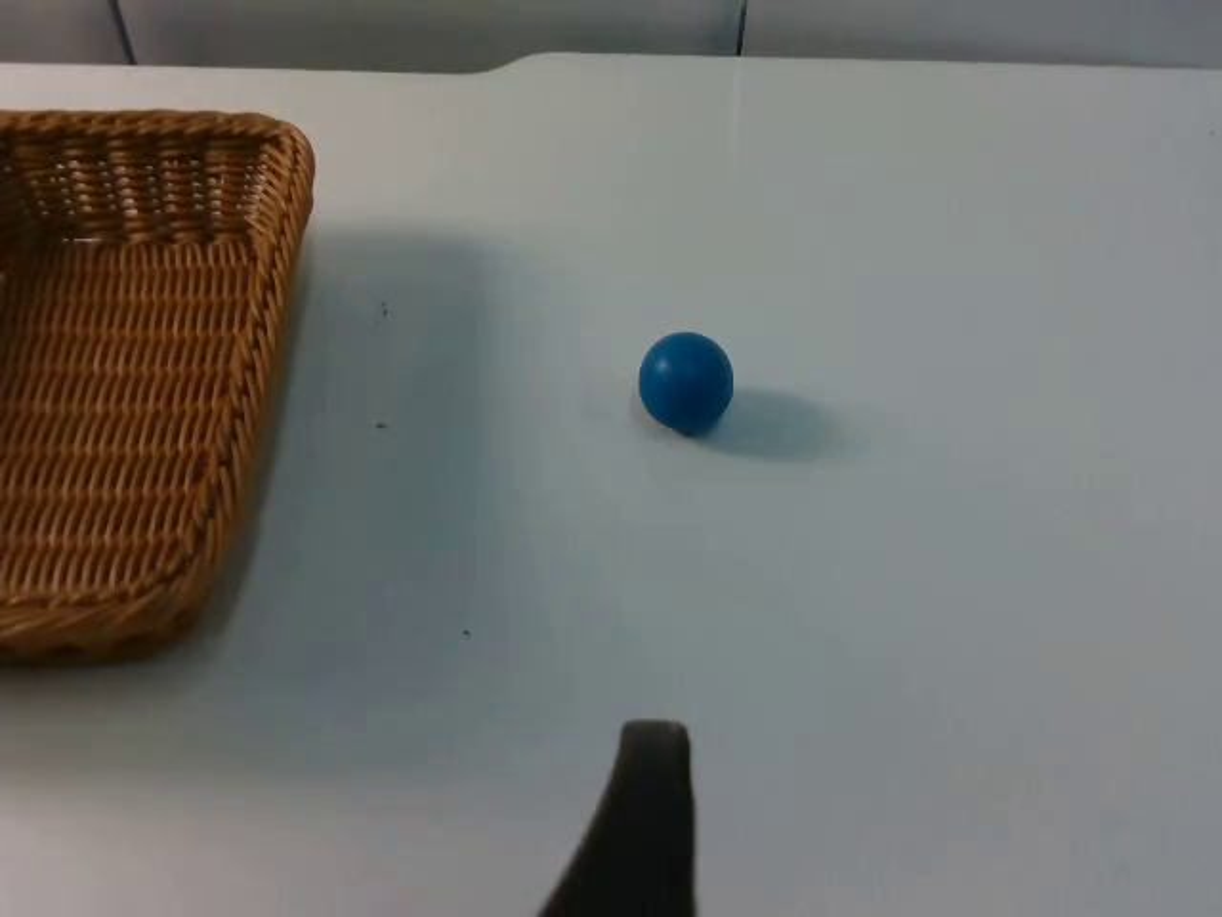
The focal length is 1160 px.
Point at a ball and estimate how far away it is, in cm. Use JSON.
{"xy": [686, 381], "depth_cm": 50.3}
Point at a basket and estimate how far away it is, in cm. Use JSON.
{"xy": [266, 287], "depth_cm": 52.5}
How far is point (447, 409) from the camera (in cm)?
54.2
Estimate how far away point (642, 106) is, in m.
0.71
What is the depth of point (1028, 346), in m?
0.58
